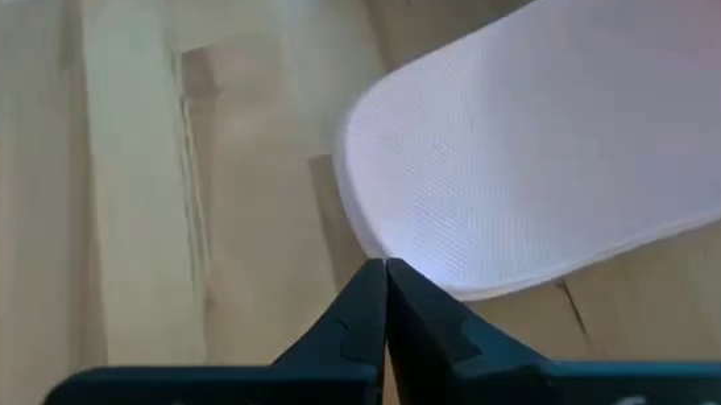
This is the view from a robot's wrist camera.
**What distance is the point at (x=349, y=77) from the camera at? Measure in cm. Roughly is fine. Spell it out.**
Seventeen centimetres

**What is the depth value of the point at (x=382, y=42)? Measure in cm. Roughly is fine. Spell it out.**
Seventeen centimetres

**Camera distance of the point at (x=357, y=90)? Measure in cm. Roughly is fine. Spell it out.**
Seventeen centimetres

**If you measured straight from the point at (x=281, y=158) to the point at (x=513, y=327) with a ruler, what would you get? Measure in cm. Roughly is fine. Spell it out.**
Ten centimetres

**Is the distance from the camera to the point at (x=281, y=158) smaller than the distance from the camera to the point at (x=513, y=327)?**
No

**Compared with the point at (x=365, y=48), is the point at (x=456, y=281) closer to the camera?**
Yes

